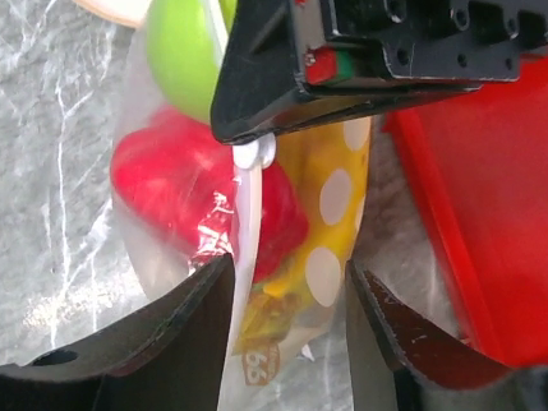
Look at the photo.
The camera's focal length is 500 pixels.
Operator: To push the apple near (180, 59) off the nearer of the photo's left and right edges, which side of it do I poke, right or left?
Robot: right
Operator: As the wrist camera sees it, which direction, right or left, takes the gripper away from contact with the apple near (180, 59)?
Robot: right
